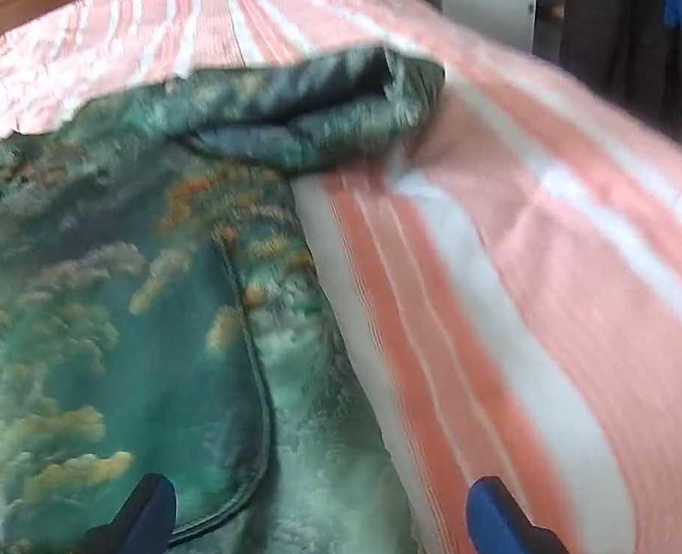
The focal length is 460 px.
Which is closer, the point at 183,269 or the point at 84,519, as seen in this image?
the point at 84,519

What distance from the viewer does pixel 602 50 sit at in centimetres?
127.8

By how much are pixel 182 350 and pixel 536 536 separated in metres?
0.162

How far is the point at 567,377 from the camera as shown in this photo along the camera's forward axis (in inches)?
8.30

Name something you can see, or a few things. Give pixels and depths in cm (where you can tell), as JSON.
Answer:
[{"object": "dark coat", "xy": [625, 18]}, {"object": "striped pink-and-white bedspread", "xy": [573, 294], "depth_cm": 25.3}]

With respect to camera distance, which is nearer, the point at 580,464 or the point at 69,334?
the point at 580,464

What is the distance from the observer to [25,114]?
0.673 metres

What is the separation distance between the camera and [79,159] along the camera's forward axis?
14.98 inches

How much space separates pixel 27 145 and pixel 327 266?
1.484 ft

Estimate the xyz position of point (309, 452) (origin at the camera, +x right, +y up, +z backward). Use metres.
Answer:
(-0.011, -0.061, -0.152)

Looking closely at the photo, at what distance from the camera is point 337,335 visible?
0.198 m

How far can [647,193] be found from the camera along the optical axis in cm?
32.4

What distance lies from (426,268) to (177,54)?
2.440ft

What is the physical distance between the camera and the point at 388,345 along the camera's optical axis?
236mm

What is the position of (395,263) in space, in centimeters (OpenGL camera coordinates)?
(3.4, 0.9, -28.4)

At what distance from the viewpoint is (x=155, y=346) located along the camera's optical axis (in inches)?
7.77

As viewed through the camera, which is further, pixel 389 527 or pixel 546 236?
pixel 546 236

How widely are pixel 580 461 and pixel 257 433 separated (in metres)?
0.145
